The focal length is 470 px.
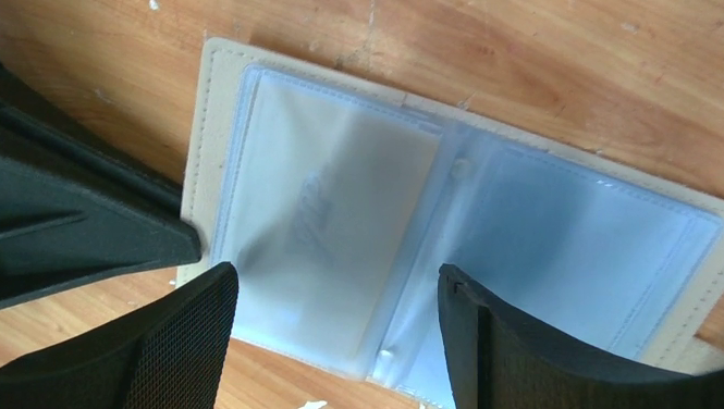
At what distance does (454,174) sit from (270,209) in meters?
0.059

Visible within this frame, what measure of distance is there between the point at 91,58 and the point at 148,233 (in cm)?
6.8

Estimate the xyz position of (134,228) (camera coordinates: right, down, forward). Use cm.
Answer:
(-7.3, 0.8, 14.8)

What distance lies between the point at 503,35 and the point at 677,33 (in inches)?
1.65

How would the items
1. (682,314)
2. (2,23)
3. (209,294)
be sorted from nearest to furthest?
(209,294) < (682,314) < (2,23)

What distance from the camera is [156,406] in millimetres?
87

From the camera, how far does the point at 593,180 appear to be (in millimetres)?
129

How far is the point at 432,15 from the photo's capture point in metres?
0.131

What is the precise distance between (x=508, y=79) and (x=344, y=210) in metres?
0.061

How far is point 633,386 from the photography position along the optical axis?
45 millimetres

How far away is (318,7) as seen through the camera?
5.44 inches

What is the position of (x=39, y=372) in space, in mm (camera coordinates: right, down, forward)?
(-45, 23, 63)

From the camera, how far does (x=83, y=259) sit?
0.152 m

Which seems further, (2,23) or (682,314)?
(2,23)

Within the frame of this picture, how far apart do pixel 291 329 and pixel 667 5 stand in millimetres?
144

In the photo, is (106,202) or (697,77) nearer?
(697,77)

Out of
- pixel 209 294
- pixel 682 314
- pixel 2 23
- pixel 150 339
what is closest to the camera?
pixel 150 339

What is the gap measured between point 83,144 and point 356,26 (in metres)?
0.092

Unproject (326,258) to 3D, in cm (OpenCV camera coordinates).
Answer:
(-1.2, 1.8, 15.3)

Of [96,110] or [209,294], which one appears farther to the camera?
[96,110]

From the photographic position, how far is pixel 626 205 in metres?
0.129

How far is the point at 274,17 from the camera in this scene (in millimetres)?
142

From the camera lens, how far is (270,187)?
0.147 m
